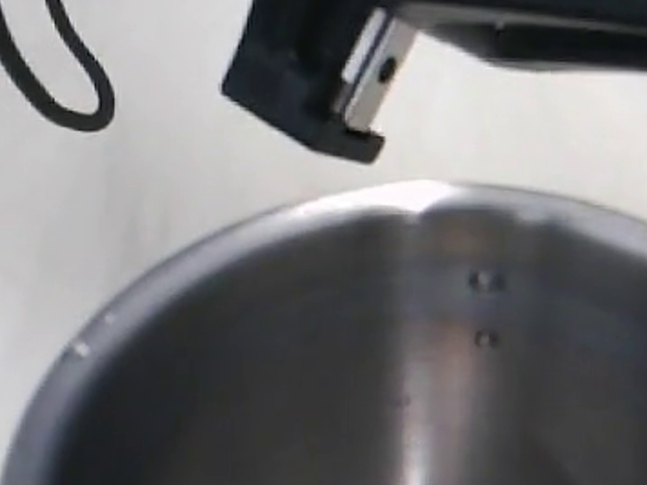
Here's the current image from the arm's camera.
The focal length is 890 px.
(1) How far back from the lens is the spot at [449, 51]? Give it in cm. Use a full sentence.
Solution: Along the camera's viewing axis, the spot at [449, 51] is 38.8 cm out.
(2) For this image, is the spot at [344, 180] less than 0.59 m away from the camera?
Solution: yes
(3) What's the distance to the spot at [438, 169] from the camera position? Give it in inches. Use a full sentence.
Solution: Measured from the camera, the spot at [438, 169] is 12.2 in away.
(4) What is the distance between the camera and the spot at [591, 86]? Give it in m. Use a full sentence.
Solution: Along the camera's viewing axis, the spot at [591, 86] is 0.355 m out.
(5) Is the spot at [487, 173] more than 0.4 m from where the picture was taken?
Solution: no
